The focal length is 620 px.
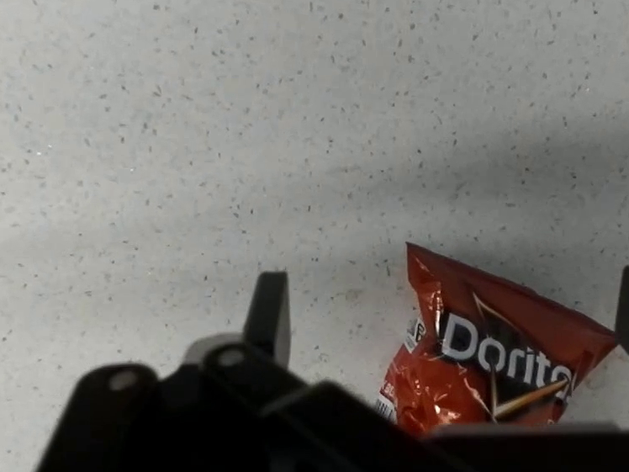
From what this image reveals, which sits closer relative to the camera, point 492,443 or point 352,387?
point 492,443

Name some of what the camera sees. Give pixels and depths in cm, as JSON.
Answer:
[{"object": "bag", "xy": [492, 347], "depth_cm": 29.5}]

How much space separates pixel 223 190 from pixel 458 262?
0.13 m

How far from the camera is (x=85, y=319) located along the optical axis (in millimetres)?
348

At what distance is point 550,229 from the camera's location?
327mm

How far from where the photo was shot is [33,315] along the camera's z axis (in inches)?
13.69

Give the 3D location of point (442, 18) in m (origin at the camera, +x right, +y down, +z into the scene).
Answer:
(0.062, -0.105, 0.294)

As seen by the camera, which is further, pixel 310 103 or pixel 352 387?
pixel 352 387

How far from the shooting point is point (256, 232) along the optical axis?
330 millimetres

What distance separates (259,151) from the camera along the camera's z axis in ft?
1.04

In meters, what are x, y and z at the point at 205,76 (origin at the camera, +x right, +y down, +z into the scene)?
(-0.053, -0.078, 0.305)

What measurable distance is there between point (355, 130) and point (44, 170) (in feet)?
0.53

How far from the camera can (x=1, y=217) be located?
1.082 ft

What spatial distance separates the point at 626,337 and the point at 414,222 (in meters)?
0.18

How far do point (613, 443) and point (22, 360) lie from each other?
341mm

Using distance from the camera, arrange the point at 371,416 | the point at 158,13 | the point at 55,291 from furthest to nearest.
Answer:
the point at 55,291 > the point at 158,13 > the point at 371,416

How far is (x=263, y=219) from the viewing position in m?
0.33

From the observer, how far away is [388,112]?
12.15 inches
